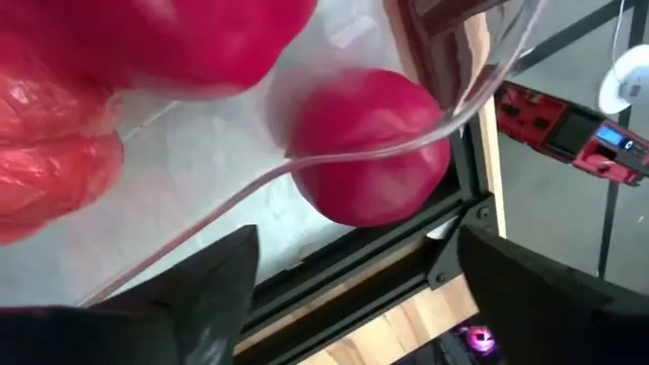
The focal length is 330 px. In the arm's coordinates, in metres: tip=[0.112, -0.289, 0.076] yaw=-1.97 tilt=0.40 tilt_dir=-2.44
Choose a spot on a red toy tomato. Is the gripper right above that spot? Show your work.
Red toy tomato: pixel (368, 111)
Spot straight below the gripper: (328, 195)
Offset right in the image ~ 0.015 m
Offset up in the image ~ 0.034 m
Image right, in the arm's axes = (cos(yaw), sin(yaw)) = (cos(-1.97), sin(-1.97)) = (-0.389, -0.921)
Image up, in the arm's axes = (-sin(yaw), cos(yaw)) = (0.921, -0.389)
Move = offset right * image right + offset up * image up = 0.015 * (-0.389, -0.921) + 0.034 * (0.921, -0.389) = (0.025, -0.027) m
Target = tip + move = (0.112, -0.289) + (0.025, -0.027) = (0.137, -0.316) m
Distance to move = sqrt(0.025**2 + (-0.027)**2) = 0.037 m
Lined up (within 0.02 m)? 0.037 >= 0.02, so no
